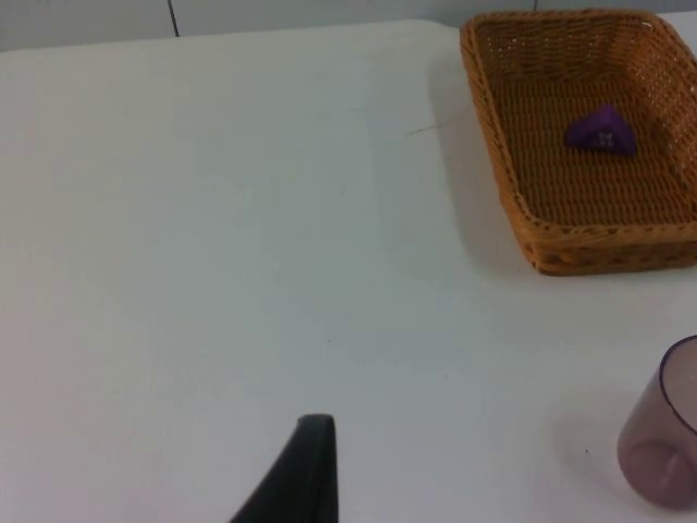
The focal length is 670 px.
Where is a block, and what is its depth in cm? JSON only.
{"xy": [600, 132], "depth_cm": 58.5}
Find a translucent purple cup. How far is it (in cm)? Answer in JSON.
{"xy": [667, 441], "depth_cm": 35.3}
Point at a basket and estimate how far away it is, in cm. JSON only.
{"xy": [497, 132], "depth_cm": 53.9}
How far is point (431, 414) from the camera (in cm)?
44.1
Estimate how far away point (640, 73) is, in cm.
65.1
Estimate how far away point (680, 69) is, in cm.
59.7
